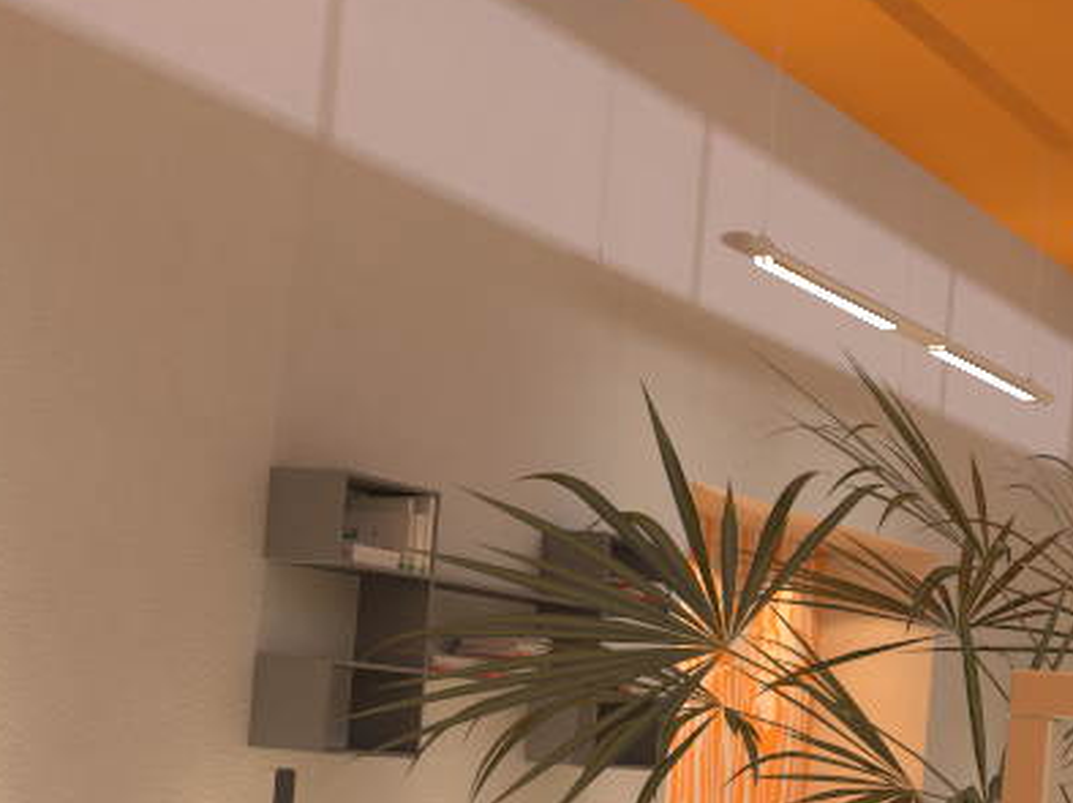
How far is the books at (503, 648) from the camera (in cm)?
768.9
